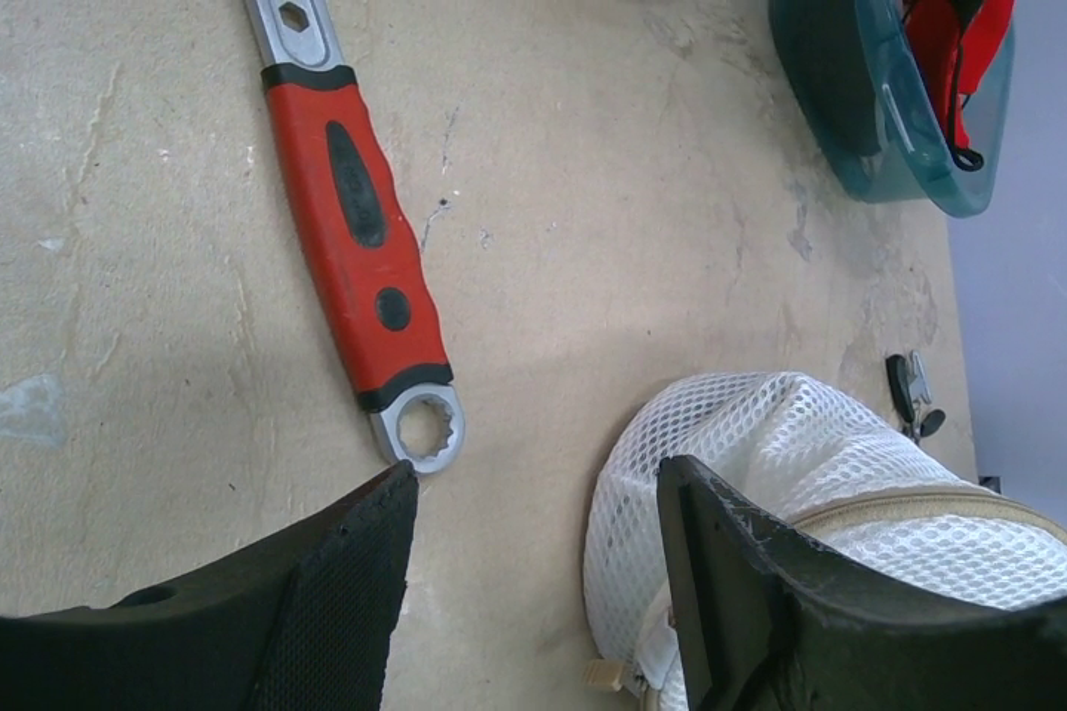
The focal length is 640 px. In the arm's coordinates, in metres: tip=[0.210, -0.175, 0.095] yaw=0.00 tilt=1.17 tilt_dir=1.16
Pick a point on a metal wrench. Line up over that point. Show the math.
Metal wrench: at (360, 248)
Spot straight below the gripper: (372, 469)
Error right in the image ≈ -0.018 m
Error up in the image ≈ 0.068 m
Image right, in the arm's axes = (cos(yaw), sin(yaw)) = (cos(0.00), sin(0.00)) = (1.000, 0.000)
Image up, in the arm's axes = (-sin(yaw), cos(yaw)) = (0.000, 1.000)
Move = error right × image right + error up × image up = -0.018 × (1.000, 0.000) + 0.068 × (0.000, 1.000) = (-0.018, 0.068) m
Goal = tip + move = (0.210, -0.175) + (-0.018, 0.068) = (0.192, -0.107) m
Length of the move = √((-0.018)² + 0.068²) = 0.070 m
Lined up already (within 0.02 m)? 0.070 ≥ 0.02, so no
